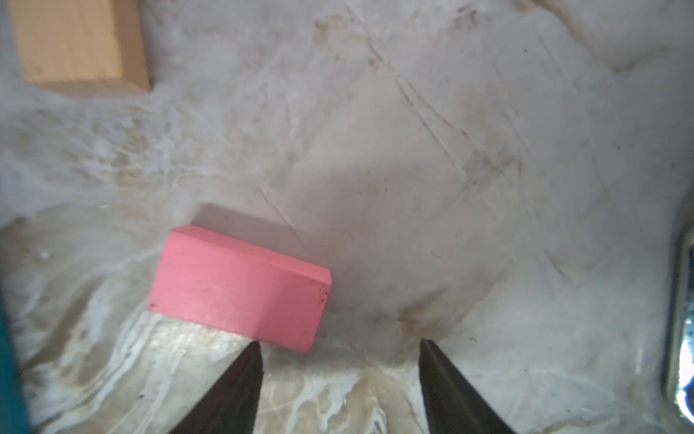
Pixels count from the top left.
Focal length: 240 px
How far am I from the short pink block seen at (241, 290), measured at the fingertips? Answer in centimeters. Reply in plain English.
The straight-line distance between the gripper tips and the short pink block seen at (241, 290) is 4.6 cm.
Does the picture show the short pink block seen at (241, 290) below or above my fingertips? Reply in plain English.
In the picture, the short pink block seen at (241, 290) is above the fingertips.
